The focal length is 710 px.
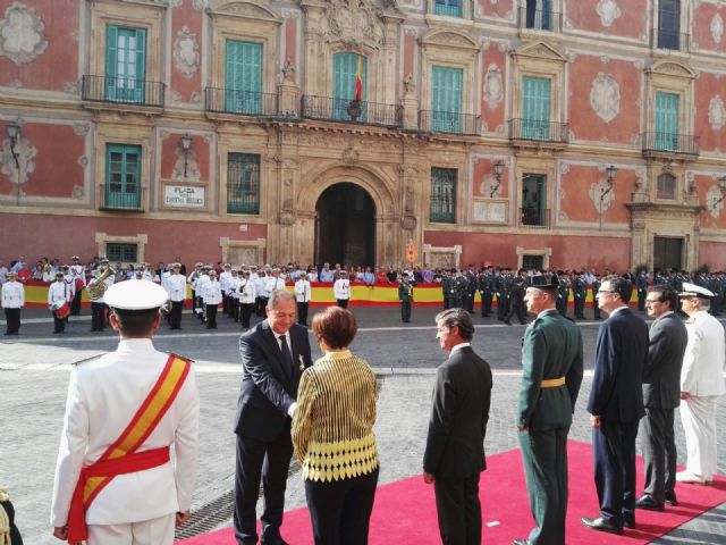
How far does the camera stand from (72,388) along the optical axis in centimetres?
351

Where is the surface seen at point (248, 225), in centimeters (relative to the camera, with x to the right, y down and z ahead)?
(-423, -175, 2633)

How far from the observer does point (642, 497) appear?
21.1ft

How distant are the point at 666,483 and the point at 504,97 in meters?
25.9

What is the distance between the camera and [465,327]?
15.8 feet

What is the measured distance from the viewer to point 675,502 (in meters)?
6.50

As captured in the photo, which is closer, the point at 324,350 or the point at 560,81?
the point at 324,350

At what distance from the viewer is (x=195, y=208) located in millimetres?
25734

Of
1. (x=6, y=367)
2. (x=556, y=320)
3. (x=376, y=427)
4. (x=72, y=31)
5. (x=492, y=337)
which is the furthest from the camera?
(x=72, y=31)

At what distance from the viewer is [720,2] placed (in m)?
34.4

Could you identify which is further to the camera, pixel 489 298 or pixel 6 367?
pixel 489 298

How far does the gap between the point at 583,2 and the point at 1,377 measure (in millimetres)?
28845

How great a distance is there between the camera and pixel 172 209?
83.4 ft

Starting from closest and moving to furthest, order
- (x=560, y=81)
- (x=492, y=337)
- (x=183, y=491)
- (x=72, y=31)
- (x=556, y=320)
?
1. (x=183, y=491)
2. (x=556, y=320)
3. (x=492, y=337)
4. (x=72, y=31)
5. (x=560, y=81)

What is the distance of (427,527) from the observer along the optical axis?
5801mm

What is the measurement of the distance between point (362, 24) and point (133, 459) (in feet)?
87.3

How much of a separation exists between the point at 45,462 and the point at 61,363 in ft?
20.0

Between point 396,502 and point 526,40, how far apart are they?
91.5ft

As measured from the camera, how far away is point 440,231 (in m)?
29.1

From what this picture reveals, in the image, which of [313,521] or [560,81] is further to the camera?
[560,81]

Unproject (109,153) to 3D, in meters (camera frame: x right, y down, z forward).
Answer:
(-8.92, -4.17, 24.97)

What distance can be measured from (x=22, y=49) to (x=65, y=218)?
5795 mm

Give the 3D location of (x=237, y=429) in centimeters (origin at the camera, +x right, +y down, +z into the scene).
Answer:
(-93, 116, 525)
